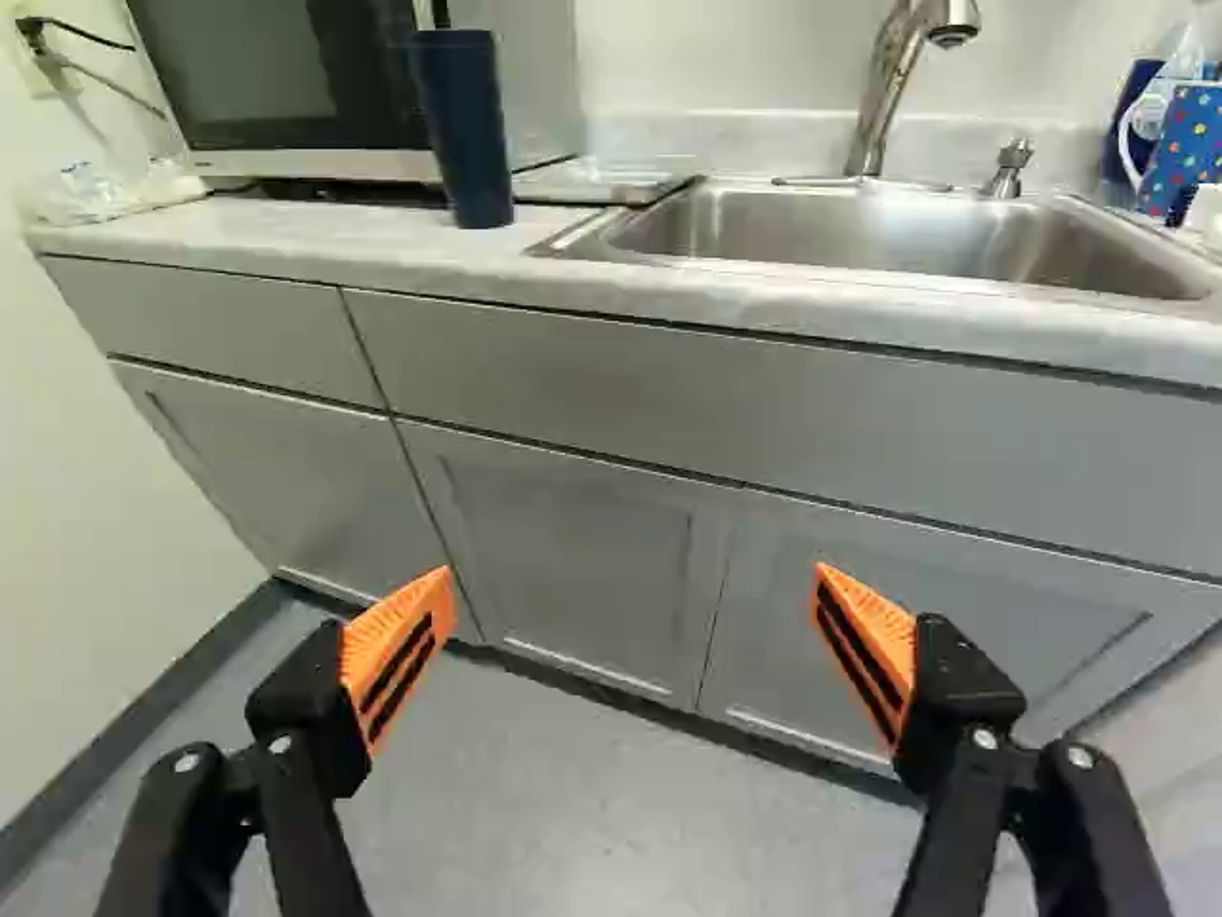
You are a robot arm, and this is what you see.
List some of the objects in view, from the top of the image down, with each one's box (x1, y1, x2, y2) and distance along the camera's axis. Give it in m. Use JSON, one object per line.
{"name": "microwave", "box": [126, 0, 584, 181], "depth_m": 0.580}
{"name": "silver faucet", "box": [844, 0, 981, 176], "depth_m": 0.578}
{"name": "dark blue tumbler", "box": [403, 29, 514, 229], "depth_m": 0.426}
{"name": "silver faucet", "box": [980, 136, 1035, 199], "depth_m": 0.609}
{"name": "stainless steel sink", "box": [535, 180, 1216, 300], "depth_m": 0.690}
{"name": "gray cabinet", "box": [113, 361, 447, 604], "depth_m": 0.798}
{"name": "gray cabinet", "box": [401, 422, 731, 707], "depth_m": 0.684}
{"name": "gray cabinet", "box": [699, 495, 1222, 770], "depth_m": 0.490}

